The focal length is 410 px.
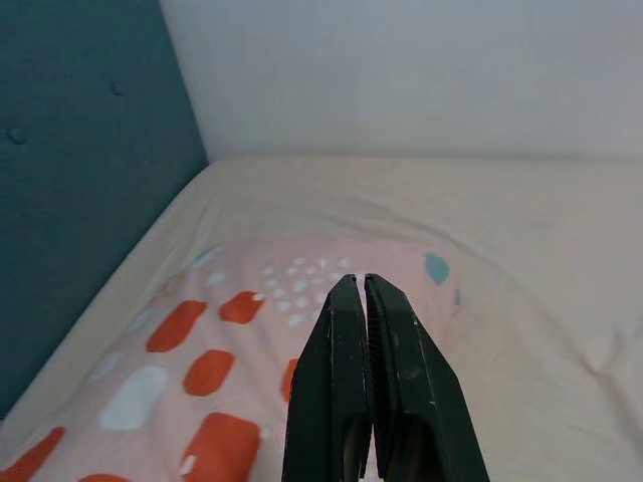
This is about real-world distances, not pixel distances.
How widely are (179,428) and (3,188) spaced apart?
0.42m

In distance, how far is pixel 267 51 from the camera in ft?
2.78

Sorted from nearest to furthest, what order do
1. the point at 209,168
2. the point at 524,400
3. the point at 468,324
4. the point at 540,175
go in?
the point at 524,400 → the point at 468,324 → the point at 540,175 → the point at 209,168

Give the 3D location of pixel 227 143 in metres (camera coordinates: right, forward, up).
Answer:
(-0.232, 0.990, 0.228)

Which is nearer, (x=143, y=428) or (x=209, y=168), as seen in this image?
(x=143, y=428)

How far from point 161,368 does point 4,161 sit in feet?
1.23

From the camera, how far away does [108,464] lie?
11.01 inches

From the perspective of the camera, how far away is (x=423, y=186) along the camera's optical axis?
809 millimetres

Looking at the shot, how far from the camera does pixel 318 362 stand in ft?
0.25

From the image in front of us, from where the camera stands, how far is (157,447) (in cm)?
28.5

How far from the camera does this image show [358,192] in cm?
81.4

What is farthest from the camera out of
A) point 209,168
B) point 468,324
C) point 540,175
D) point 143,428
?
point 209,168

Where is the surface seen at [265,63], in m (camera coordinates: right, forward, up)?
(-0.121, 0.862, 0.367)

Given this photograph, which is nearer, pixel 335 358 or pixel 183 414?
pixel 335 358

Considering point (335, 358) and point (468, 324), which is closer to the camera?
point (335, 358)

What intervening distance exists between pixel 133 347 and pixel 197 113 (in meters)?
0.70

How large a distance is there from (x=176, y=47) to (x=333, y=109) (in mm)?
362

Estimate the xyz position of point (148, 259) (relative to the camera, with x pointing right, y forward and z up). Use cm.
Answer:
(-31.7, 73.8, -4.1)

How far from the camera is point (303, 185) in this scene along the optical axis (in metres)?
0.85

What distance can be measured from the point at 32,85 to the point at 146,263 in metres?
0.32

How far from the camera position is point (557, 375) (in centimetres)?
46.3

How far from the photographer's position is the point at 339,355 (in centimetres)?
7.6

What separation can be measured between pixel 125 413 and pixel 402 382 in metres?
0.31
